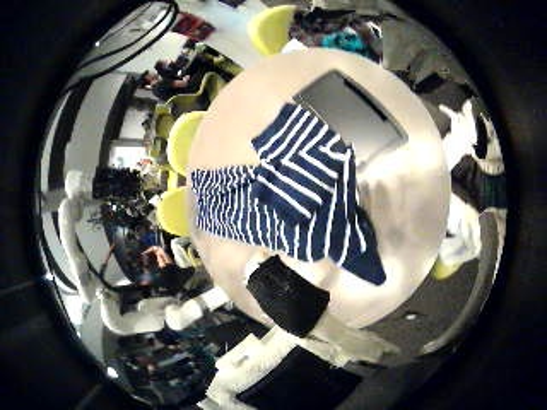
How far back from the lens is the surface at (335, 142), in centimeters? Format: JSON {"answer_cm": 20.2}
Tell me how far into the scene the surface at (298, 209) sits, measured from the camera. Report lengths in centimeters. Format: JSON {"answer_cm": 21.2}
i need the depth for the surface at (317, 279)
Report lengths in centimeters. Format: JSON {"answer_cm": 24.2}
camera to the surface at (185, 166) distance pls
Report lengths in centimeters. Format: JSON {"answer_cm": 68.7}
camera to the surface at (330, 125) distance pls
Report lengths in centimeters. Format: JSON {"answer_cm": 21.1}
